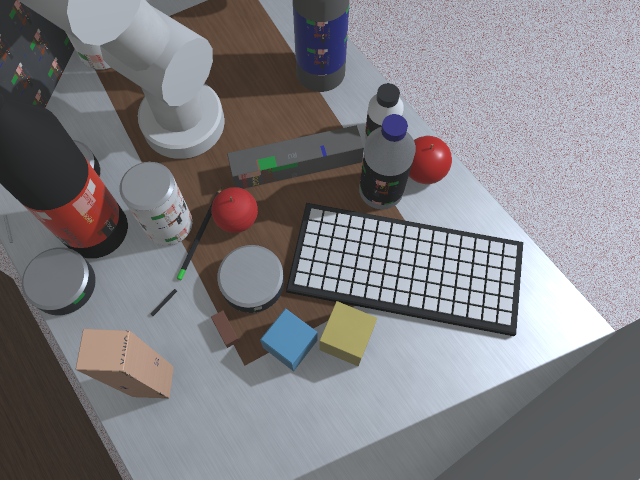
Q: distance the box at (x=124, y=363) and the keyboard at (x=408, y=269)
In inches, please. No need to be exact.
A: 15
Q: Of the box at (x=124, y=363) and the keyboard at (x=408, y=269), which sits deeper in the scene?
A: keyboard
Q: Need to know if the point at (x=329, y=50) is further from the camera than the point at (x=401, y=134).
A: yes
Q: Distance from the block at (x=225, y=329) to the can at (x=58, y=281), in inches? No need to be exact.
A: 9
Q: does the point at (x=228, y=1) sit closer to the lens than the block at (x=225, y=329) does
A: no
Q: Find the real distance, not the image one, between the point at (x=329, y=50) and the point at (x=228, y=1). In inches, please. No need to be exact.
A: 10
Q: From the camera, how far is the can at (x=58, y=281), in inches? No need to be exact.
A: 30
